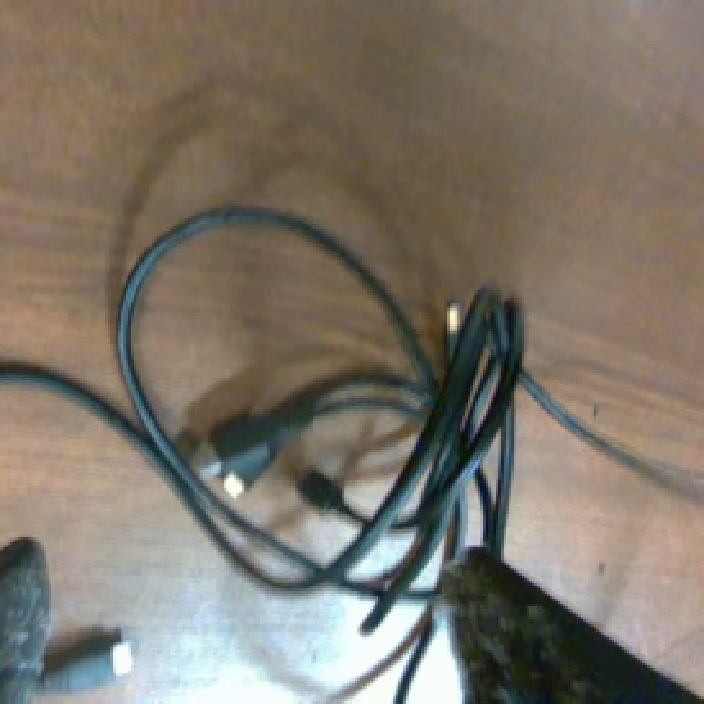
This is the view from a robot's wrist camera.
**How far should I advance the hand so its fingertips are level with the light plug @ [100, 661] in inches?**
Still 4.2 in.

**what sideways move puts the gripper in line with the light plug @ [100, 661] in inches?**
About 2.6 in to the left.

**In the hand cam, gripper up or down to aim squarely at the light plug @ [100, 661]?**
That's a move down.

